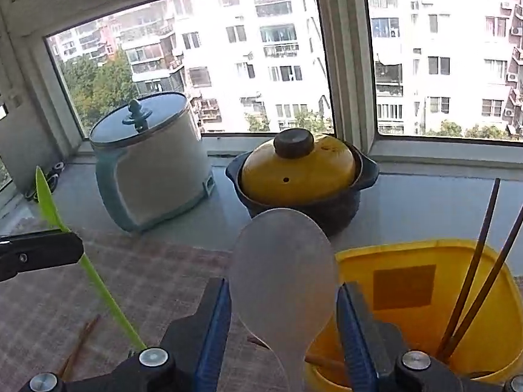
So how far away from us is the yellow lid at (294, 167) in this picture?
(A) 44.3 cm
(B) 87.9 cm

(A) 44.3 cm

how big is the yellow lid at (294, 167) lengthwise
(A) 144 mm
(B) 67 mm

(A) 144 mm

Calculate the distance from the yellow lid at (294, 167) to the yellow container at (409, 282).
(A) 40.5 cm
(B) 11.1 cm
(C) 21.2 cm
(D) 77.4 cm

(C) 21.2 cm

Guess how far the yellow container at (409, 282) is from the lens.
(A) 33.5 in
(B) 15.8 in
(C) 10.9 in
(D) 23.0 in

(C) 10.9 in

